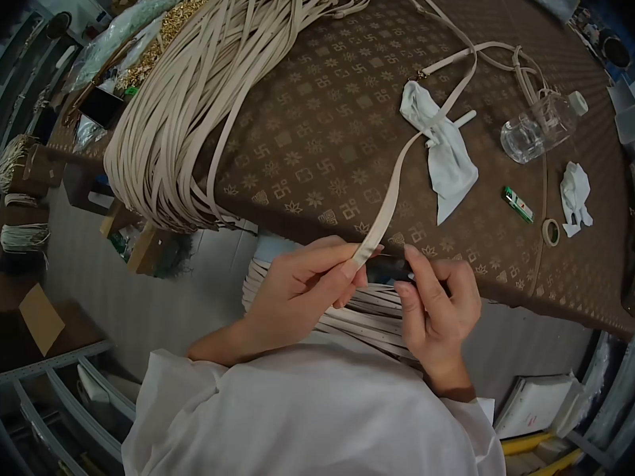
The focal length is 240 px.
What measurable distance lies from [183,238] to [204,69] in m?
0.951

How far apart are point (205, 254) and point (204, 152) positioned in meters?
0.847

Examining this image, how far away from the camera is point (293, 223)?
12.82 inches

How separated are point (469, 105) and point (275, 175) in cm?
33.9

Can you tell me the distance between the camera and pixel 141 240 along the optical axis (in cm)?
89.7

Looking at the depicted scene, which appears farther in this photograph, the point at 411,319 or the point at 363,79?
the point at 363,79

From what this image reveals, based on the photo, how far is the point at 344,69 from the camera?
32.2 centimetres

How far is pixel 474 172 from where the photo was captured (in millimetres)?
284

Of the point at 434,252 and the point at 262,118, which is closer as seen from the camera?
the point at 434,252

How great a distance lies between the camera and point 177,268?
1102 mm

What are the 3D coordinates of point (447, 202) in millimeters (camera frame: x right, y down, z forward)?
(176, -48, 295)

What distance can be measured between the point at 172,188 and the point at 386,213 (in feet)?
1.041

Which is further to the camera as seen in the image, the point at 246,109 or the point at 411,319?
the point at 246,109

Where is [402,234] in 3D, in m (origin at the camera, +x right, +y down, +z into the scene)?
(0.111, -0.005, 0.304)

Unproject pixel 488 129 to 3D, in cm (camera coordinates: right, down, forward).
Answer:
(28.5, -18.1, 30.1)

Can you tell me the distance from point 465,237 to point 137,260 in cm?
127.5

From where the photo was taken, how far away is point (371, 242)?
186mm

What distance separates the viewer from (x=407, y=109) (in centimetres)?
30.2

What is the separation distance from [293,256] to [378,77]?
0.322 m

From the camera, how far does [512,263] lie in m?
0.289

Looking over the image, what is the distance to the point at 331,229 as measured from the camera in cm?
31.5
